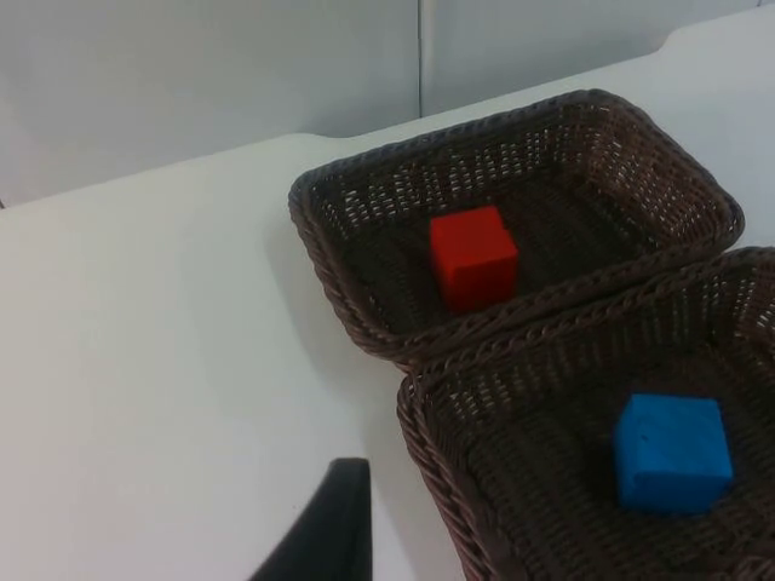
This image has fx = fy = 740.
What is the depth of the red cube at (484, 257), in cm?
51.4
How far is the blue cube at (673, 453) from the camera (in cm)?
44.0
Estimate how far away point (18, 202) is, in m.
0.658
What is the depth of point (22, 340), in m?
0.562
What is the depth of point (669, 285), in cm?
49.0
